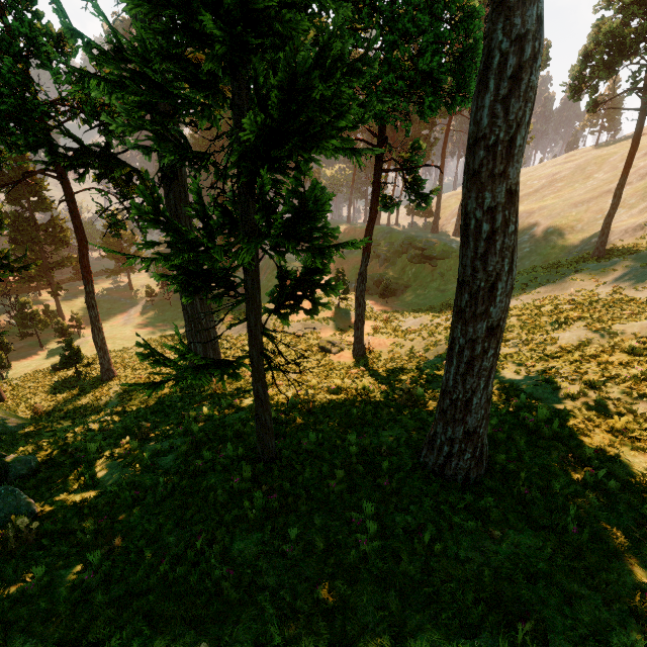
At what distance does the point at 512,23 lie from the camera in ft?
14.0

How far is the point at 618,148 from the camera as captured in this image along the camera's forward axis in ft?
170

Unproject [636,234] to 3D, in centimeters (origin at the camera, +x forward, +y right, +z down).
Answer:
(2816, 2723, -779)

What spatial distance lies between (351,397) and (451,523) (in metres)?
6.28

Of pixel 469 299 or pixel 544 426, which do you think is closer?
pixel 469 299

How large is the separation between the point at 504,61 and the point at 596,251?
1175 inches

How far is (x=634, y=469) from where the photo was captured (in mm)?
6348

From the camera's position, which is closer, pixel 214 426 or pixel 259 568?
pixel 259 568

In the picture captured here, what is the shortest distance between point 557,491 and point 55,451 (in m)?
13.9

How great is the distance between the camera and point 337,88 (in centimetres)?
473

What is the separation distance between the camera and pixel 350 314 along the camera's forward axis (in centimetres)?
2838

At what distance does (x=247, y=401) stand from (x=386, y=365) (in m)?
7.89

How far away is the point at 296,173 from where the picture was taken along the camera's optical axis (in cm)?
382

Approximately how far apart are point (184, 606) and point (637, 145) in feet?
114

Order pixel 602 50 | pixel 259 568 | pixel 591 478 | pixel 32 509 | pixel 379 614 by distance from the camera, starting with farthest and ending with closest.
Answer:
pixel 602 50 → pixel 32 509 → pixel 591 478 → pixel 259 568 → pixel 379 614

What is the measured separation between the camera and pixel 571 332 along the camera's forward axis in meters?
12.9

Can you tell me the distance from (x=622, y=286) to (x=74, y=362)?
36200 mm

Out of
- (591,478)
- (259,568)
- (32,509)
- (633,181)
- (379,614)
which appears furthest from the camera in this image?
(633,181)

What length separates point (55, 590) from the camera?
527 cm

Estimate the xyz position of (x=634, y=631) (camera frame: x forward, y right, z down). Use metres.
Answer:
(3.91, 3.76, 3.72)

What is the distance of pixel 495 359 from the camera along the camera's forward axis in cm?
582

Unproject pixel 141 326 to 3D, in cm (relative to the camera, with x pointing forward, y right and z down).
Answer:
(4403, -2484, 34)

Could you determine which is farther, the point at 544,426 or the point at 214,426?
the point at 214,426
